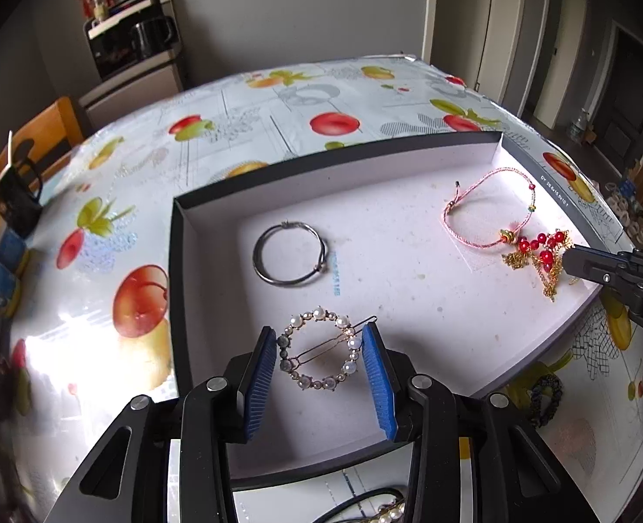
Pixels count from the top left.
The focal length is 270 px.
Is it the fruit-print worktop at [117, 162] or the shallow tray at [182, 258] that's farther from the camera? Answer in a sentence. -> That's the fruit-print worktop.
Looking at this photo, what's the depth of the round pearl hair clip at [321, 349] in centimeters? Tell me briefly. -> 13.1 cm.
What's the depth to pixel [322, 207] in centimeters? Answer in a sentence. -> I'd estimate 19.5 cm.
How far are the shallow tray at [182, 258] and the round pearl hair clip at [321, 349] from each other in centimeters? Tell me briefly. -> About 9.7 cm apart.
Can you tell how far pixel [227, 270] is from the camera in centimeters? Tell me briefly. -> Roughly 17.0 cm from the viewpoint.
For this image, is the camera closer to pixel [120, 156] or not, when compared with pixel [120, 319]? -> no
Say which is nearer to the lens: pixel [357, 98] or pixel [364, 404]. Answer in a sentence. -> Pixel [364, 404] is closest.
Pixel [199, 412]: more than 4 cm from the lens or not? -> yes
